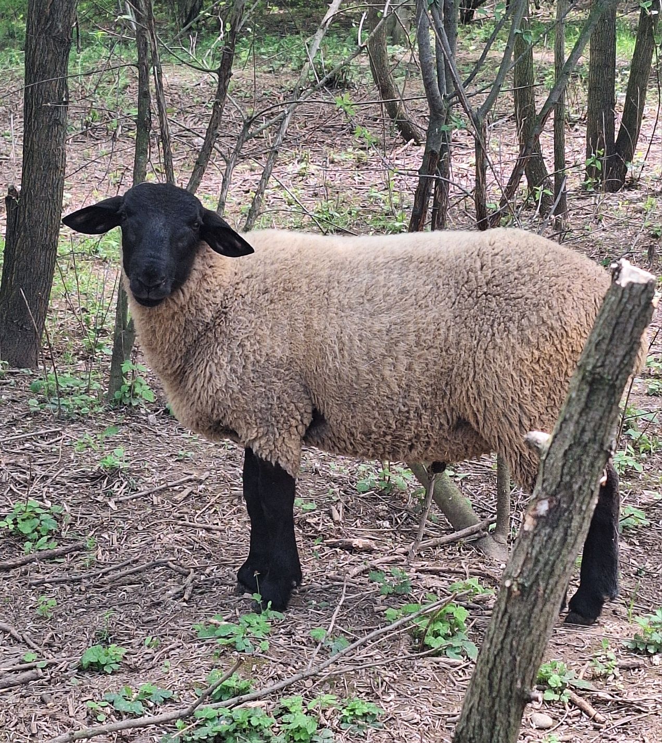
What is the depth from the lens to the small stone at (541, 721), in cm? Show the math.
Edge pixels: (529, 721), (554, 721)
Real size across the line of sight ≈ 11.0 cm
Apparent size = 554 − 529 = 25 px
Focal length ≈ 830 px
Depth = focal length × real size ÷ apparent size = 830 × 11.0 ÷ 25 = 365.2 cm
